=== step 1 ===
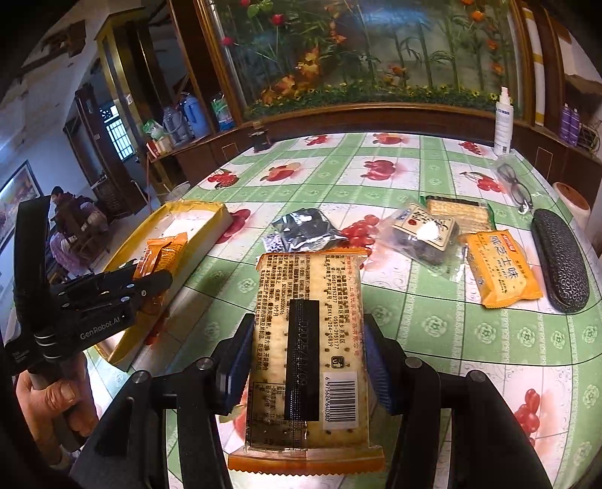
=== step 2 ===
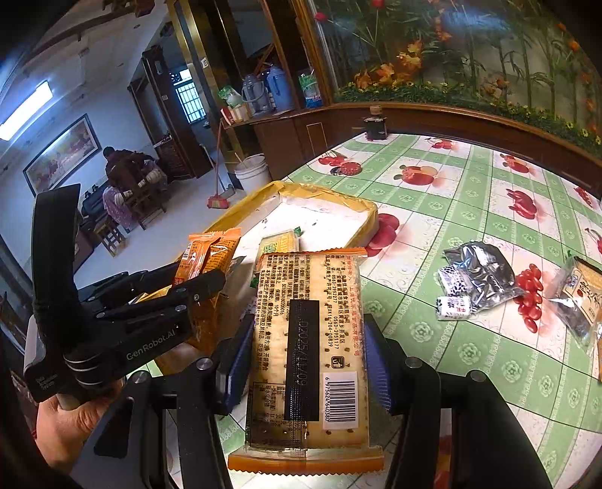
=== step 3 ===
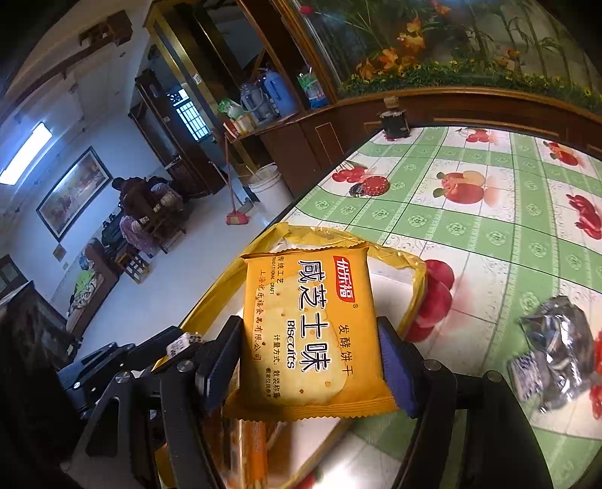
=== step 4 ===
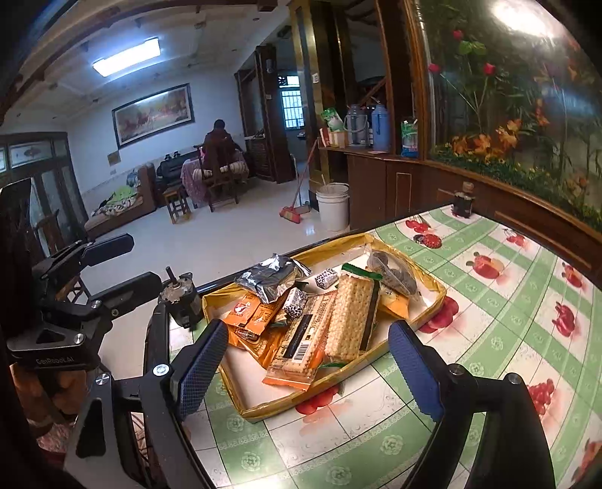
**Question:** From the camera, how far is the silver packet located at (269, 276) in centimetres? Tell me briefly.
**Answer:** Looks like 28 centimeters.

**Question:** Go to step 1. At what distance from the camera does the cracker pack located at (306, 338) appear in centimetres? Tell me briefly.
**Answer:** About 10 centimeters from the camera.

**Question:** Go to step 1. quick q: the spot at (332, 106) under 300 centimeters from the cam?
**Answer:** Yes

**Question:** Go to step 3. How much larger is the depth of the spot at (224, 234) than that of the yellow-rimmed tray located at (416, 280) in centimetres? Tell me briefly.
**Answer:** The spot at (224, 234) is 206 centimeters farther back.

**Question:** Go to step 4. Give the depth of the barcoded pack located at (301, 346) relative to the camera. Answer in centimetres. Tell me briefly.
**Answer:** The barcoded pack located at (301, 346) sits about 23 centimeters away.

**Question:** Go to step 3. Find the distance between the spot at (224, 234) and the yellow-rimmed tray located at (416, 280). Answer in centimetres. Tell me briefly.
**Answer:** Around 227 centimeters, point to point.

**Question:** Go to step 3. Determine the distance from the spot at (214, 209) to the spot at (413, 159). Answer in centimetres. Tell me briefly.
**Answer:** The distance is about 296 centimeters.

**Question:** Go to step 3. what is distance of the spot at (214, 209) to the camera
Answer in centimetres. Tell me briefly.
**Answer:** Somewhere near 289 centimeters.

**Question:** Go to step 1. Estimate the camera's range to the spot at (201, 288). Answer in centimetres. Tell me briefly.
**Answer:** Somewhere near 27 centimeters.

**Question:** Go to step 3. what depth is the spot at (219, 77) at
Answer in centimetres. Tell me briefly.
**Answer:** That's 144 centimeters.

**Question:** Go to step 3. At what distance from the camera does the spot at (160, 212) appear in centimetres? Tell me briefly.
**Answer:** Maybe 256 centimeters.

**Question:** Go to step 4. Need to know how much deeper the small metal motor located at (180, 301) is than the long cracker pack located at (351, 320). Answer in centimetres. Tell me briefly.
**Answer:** 7 centimeters farther.

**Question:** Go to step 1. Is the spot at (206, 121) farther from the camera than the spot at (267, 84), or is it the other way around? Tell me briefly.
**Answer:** The spot at (206, 121) lies farther out.

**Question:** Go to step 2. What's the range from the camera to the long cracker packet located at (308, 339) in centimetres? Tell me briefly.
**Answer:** It's 10 centimeters away.

